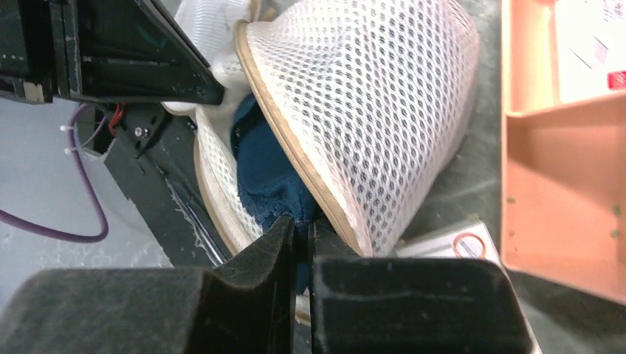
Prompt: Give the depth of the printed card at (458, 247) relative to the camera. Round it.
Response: 19 cm

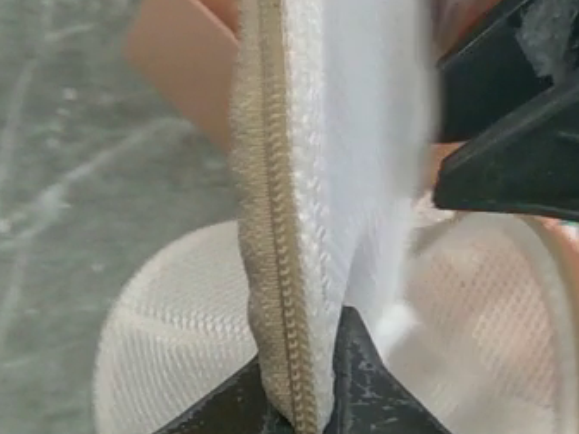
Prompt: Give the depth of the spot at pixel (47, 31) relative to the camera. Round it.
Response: 42 cm

